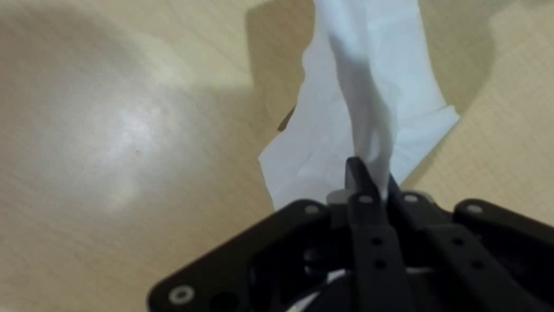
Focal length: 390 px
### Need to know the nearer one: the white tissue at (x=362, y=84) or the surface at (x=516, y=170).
the white tissue at (x=362, y=84)

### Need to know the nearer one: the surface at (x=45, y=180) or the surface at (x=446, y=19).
the surface at (x=446, y=19)

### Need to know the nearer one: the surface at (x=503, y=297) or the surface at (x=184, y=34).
the surface at (x=503, y=297)

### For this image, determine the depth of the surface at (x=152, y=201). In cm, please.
approximately 30.0 centimetres

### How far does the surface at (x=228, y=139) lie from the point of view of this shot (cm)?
approximately 27.3 centimetres

